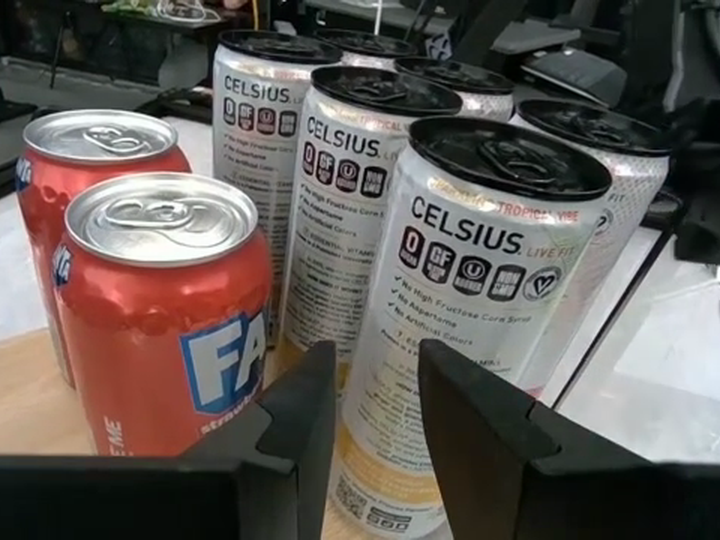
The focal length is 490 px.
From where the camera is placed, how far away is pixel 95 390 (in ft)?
0.467

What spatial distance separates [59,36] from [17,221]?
12.445ft

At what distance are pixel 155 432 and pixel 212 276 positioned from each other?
57mm

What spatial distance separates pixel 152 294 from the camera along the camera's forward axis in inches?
4.89

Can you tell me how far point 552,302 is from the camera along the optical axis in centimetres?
13.6

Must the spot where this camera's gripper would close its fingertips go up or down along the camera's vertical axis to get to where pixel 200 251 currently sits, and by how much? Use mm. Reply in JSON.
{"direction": "up", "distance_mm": 25}

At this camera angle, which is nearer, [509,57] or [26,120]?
[509,57]

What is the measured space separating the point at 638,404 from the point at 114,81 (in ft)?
12.818

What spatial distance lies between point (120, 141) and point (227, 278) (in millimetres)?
87

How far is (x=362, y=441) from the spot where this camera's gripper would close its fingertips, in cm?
7.4

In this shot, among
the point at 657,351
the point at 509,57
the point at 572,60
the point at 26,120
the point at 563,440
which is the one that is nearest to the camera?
the point at 563,440

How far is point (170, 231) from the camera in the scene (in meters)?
0.134

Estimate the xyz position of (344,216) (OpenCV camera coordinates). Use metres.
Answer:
(-0.006, -0.018, 0.170)

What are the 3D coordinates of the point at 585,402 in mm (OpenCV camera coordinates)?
(161, 95, 355)

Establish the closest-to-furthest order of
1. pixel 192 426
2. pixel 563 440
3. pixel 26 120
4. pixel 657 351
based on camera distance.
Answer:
pixel 563 440
pixel 192 426
pixel 657 351
pixel 26 120

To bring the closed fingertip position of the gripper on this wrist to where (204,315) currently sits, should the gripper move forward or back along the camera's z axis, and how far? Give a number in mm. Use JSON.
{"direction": "forward", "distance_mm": 21}

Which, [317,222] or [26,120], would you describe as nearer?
[317,222]

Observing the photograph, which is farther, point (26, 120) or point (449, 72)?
point (26, 120)

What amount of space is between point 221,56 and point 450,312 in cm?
14.4

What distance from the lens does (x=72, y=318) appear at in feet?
0.425

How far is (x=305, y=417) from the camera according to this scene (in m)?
0.068

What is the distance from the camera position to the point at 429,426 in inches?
3.77

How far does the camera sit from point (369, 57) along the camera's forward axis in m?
0.228

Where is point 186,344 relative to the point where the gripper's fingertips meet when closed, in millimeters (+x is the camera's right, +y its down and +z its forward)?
(-51, 0, 21)

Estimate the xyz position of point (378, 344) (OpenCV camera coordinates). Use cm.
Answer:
(0.6, 2.3, 15.1)

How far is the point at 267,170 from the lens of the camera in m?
0.209

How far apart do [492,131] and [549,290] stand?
4.8 centimetres
